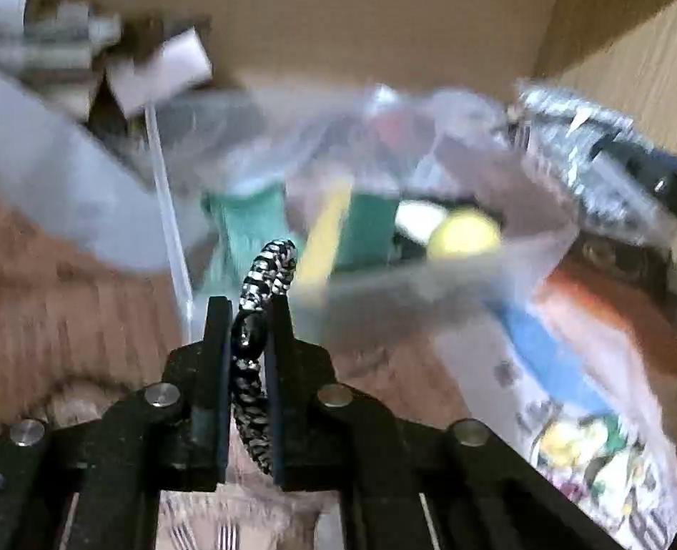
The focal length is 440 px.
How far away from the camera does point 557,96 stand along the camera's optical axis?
0.184 m

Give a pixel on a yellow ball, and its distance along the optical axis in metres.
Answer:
(463, 236), 0.253 metres

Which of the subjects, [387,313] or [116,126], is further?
[116,126]

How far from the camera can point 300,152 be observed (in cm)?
34.2

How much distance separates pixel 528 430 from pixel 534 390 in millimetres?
32

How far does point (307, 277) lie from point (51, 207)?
157mm

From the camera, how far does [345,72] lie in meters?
0.404

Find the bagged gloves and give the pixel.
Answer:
(565, 138)

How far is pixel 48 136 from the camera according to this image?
0.201 meters

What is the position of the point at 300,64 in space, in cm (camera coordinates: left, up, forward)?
(3.1, 19.6, 37.8)

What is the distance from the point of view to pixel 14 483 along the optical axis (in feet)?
0.158

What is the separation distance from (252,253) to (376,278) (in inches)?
2.92

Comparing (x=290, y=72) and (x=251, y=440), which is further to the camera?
(x=290, y=72)

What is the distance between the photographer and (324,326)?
21.1 centimetres

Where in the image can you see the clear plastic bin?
(394, 288)

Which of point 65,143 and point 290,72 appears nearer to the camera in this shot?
point 65,143

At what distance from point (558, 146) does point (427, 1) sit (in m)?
0.283

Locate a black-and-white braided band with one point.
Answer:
[257,300]

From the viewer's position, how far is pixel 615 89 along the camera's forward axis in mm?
394

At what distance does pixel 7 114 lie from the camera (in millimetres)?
175

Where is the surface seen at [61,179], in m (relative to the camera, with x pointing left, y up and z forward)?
(0.164, 0.053, 0.220)
